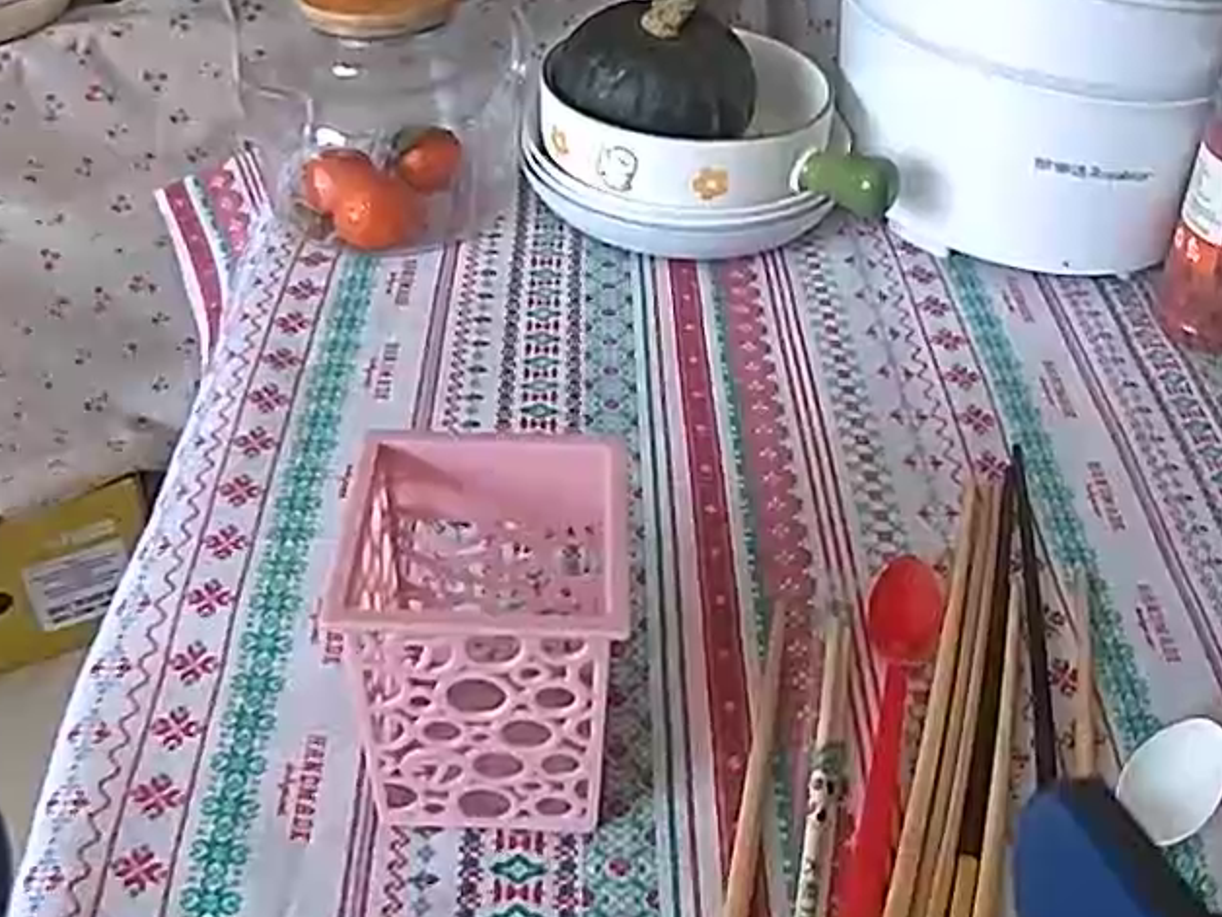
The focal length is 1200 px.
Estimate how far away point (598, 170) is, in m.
0.561
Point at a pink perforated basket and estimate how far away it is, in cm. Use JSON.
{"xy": [485, 639], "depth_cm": 29.8}
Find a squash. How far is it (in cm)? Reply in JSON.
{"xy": [645, 71], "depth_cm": 54.7}
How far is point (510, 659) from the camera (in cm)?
30.0
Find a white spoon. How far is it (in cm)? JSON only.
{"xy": [1176, 785], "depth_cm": 33.7}
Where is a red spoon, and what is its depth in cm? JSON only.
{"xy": [884, 729], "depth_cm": 37.0}
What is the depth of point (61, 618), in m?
0.776
